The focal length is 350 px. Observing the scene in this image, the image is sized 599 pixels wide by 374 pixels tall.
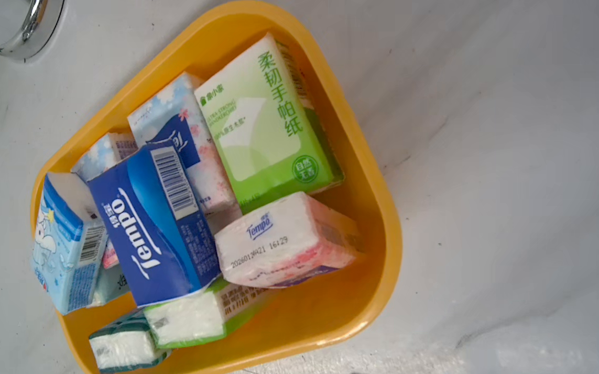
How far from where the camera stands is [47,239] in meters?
0.20

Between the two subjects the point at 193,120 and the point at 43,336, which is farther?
the point at 43,336

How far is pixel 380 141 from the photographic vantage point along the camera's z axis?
217mm

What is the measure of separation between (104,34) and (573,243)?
340 mm

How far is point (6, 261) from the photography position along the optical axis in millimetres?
358

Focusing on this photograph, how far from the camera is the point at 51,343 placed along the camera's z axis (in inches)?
13.34

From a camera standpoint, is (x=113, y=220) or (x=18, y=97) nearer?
(x=113, y=220)

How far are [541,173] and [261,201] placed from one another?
135 millimetres

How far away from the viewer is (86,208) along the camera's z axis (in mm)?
198

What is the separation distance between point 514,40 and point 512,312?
12.7 cm

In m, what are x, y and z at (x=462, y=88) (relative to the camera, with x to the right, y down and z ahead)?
(0.081, -0.047, 0.203)

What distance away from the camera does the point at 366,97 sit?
0.22m

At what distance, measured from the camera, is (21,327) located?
0.36 meters

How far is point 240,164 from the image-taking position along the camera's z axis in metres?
0.18

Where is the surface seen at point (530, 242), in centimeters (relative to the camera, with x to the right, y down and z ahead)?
(11.1, 2.6, 20.0)

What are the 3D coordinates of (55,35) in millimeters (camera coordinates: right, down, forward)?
(-232, -135, 301)

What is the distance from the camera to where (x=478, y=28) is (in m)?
0.20

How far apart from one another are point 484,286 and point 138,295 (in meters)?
0.19

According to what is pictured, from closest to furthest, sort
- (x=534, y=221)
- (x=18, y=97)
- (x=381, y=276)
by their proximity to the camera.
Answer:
(x=381, y=276) → (x=534, y=221) → (x=18, y=97)

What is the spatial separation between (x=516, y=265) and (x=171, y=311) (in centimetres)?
18.1

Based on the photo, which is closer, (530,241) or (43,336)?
(530,241)

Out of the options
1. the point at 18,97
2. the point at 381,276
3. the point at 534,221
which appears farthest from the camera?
the point at 18,97

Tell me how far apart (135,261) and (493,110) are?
19.8cm
